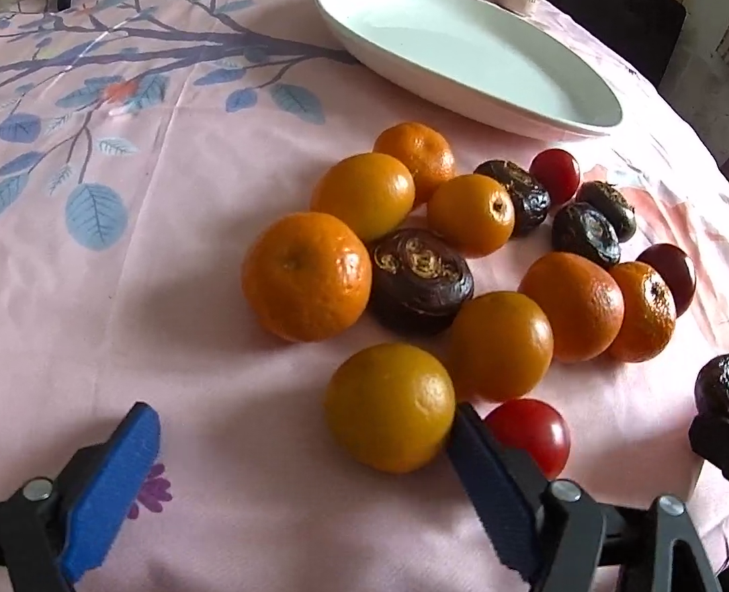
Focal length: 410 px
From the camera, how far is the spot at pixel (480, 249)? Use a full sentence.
The distance between the lens and the spot at pixel (480, 249) is 15.7 cm.
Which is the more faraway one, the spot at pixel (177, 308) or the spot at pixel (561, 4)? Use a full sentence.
Ranking the spot at pixel (177, 308) and the spot at pixel (561, 4) by depth, the farther comes out as the spot at pixel (561, 4).
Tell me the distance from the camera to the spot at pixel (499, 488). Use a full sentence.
The distance between the lens and the spot at pixel (499, 488) is 8.4 cm.
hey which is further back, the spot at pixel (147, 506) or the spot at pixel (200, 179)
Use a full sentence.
Between the spot at pixel (200, 179) and the spot at pixel (147, 506), the one that lies farther from the camera is the spot at pixel (200, 179).
